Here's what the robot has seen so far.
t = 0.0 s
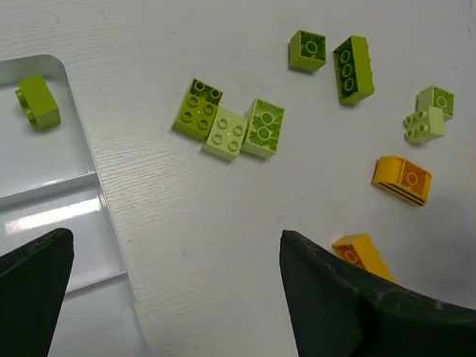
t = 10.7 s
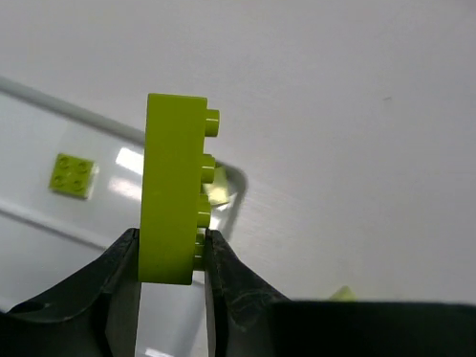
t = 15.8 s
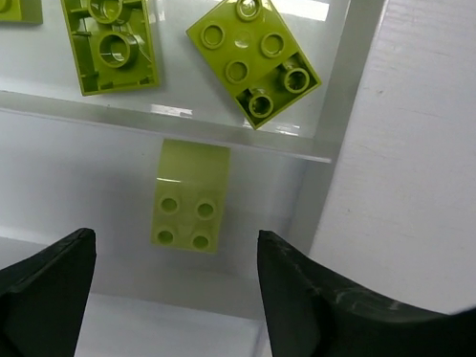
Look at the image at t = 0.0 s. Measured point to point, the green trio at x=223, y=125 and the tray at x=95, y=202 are 13 centimetres apart.
